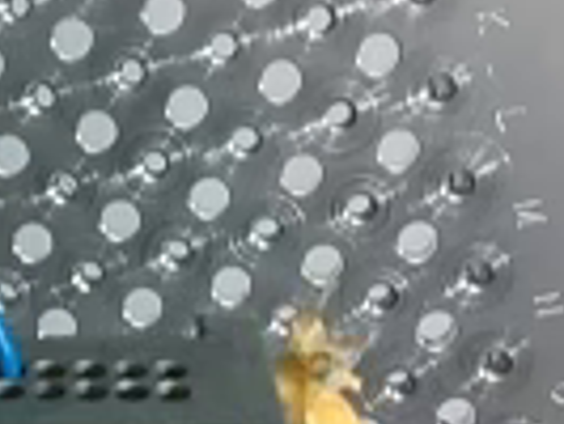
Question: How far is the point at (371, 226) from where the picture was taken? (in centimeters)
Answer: 27.9

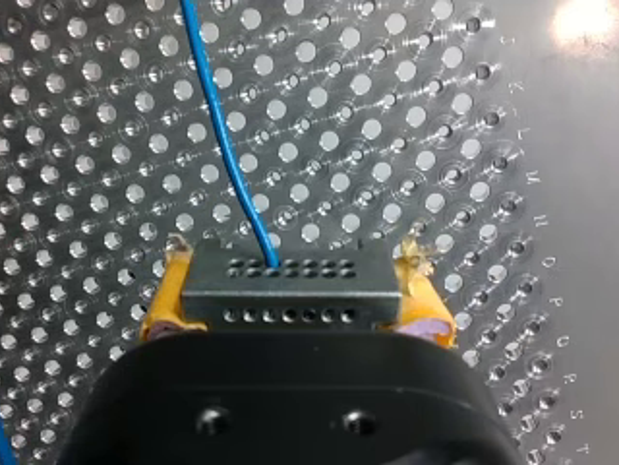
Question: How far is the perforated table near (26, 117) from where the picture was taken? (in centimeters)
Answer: 28.3

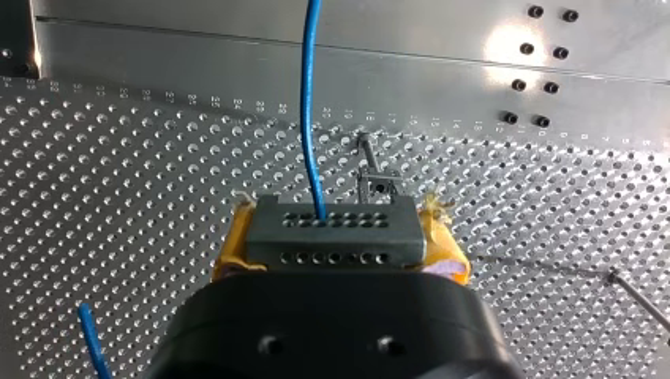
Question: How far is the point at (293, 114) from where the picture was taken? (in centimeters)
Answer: 42.9

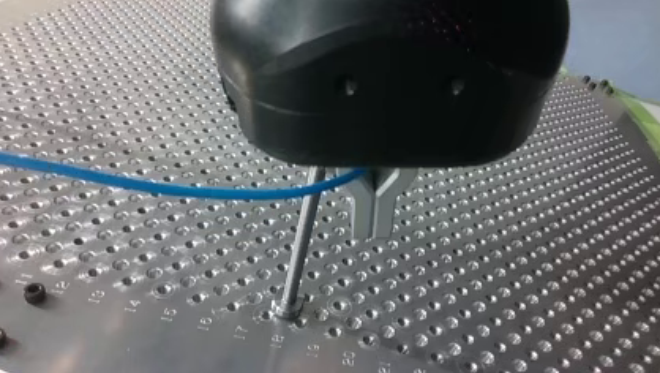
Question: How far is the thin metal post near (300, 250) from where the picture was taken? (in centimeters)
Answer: 25.2

